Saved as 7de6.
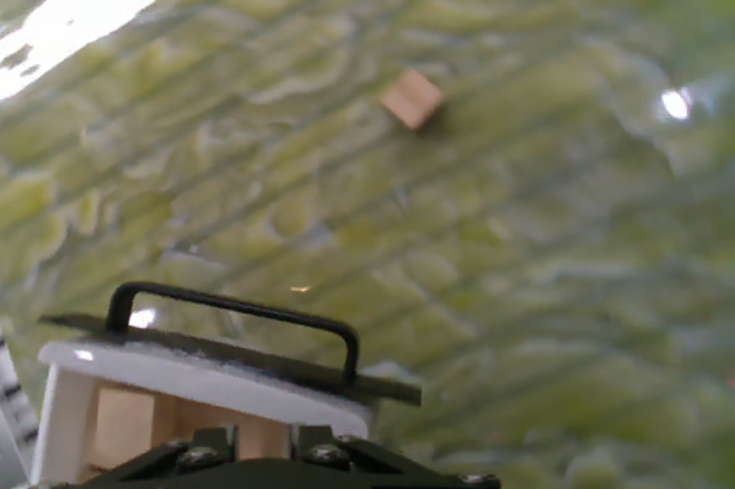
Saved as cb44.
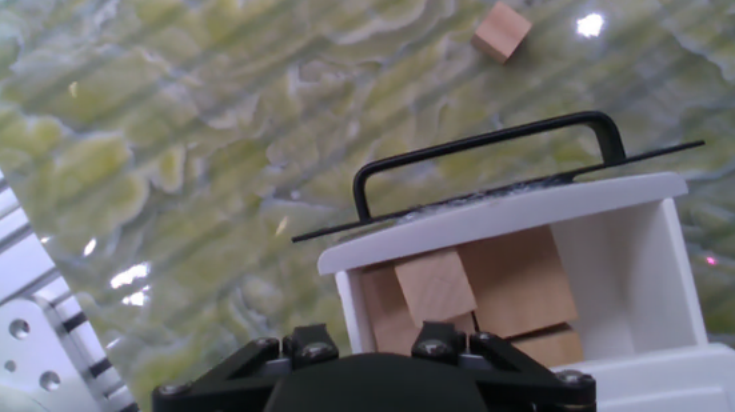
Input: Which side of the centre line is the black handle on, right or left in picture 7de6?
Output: Left.
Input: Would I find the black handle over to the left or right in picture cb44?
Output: Right.
